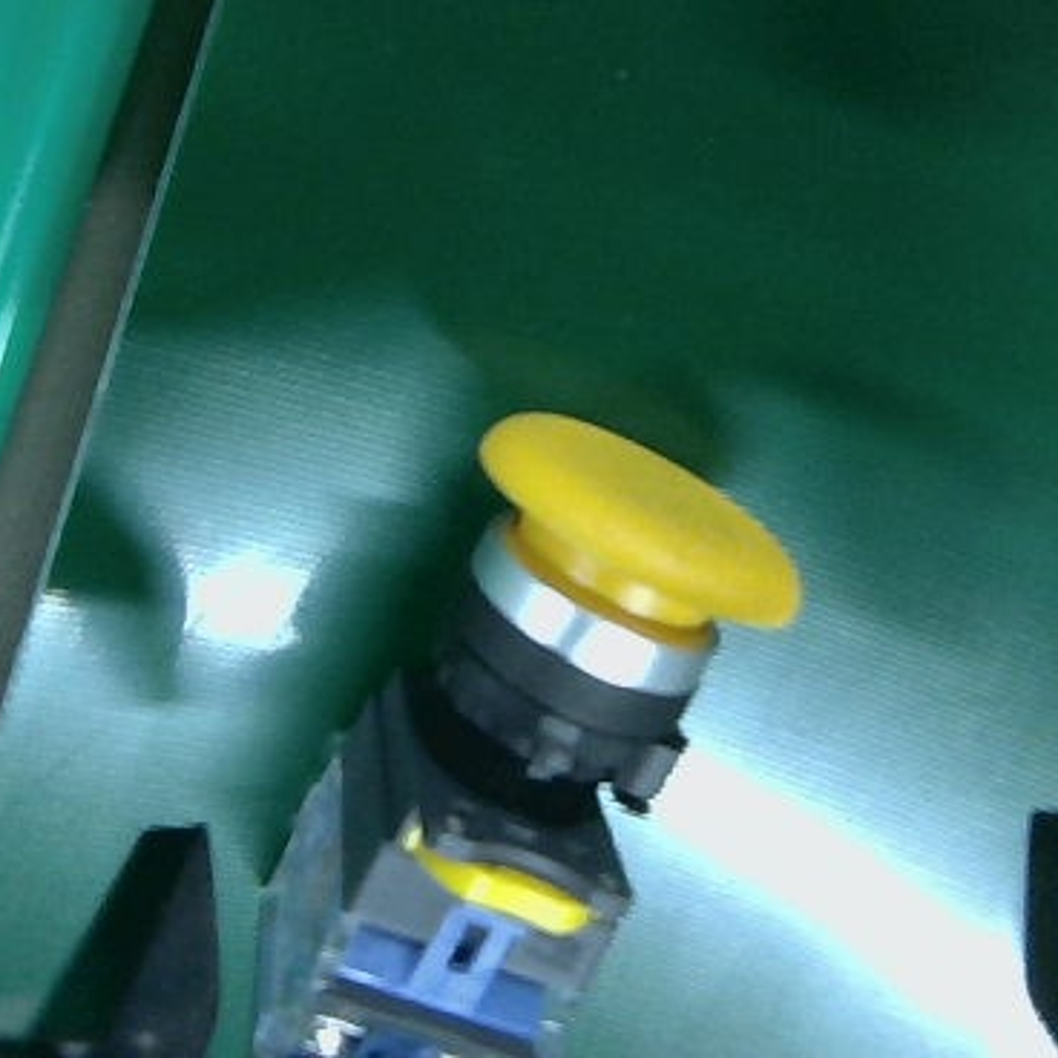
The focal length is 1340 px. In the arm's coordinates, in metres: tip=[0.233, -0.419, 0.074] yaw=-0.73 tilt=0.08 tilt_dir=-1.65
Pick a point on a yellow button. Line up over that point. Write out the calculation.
Yellow button: pixel (616, 518)
Spot straight below the gripper: (610, 849)
Offset right in the image ≈ 0.000 m
Offset up in the image ≈ 0.045 m
Image right, in the arm's axes = (cos(yaw), sin(yaw)) = (cos(-0.73), sin(-0.73)) = (0.745, -0.667)
Image up, in the arm's axes = (-sin(yaw), cos(yaw)) = (0.667, 0.745)
Move = offset right · image right + offset up · image up = 0.000 · (0.745, -0.667) + 0.045 · (0.667, 0.745) = (0.030, 0.034) m
Target = tip + move = (0.233, -0.419) + (0.030, 0.034) = (0.263, -0.385) m
Distance to move = √(0.030² + 0.034²) = 0.045 m
Lined up already (within 0.02 m)? 0.045 ≥ 0.02, so no
